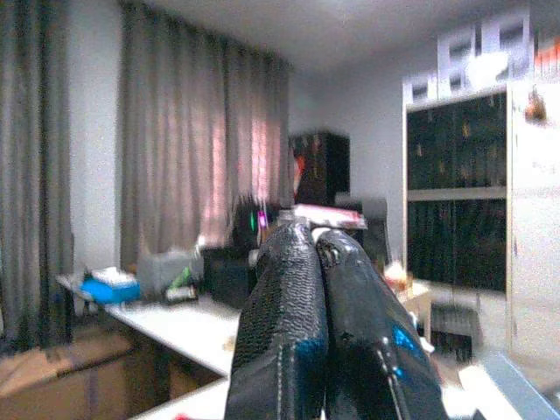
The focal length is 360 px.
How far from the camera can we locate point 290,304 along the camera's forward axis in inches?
2.46

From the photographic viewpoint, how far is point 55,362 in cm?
119.4

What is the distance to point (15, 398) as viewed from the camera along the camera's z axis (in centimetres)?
100.5

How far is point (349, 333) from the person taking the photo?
2.36 inches

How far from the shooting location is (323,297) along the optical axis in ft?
0.22

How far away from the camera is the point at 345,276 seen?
0.231 feet

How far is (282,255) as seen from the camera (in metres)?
0.07

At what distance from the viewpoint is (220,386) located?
796mm
